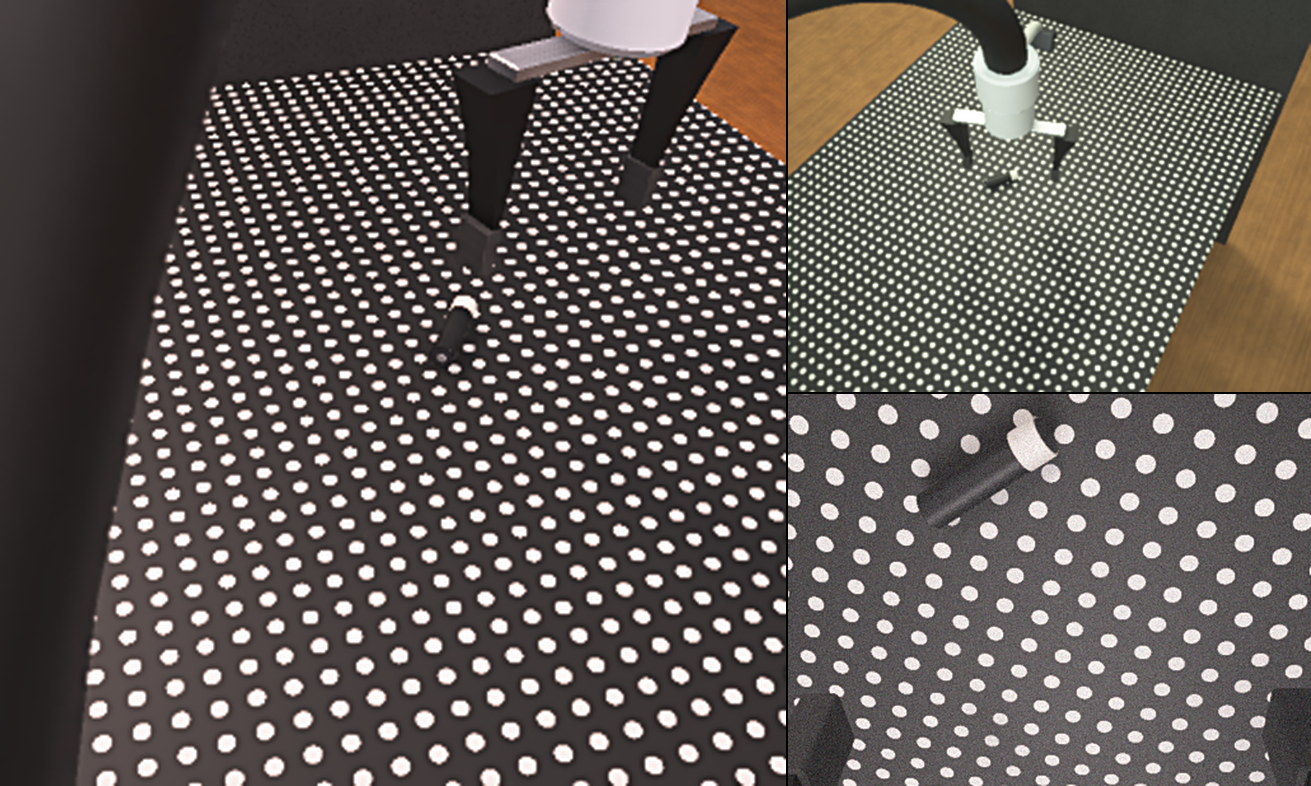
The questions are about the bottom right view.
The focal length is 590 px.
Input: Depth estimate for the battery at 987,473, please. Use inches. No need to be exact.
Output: Its depth is about 8 inches.
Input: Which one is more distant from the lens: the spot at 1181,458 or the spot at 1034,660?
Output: The spot at 1034,660 is the farther one.
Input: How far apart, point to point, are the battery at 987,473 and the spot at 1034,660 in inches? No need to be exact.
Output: It's about 3 inches.
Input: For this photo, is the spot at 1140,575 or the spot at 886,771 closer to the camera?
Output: The nearer one is the spot at 1140,575.
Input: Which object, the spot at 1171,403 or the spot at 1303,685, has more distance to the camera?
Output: It's the spot at 1303,685.
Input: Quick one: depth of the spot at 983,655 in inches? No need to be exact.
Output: 10 inches, roughly.
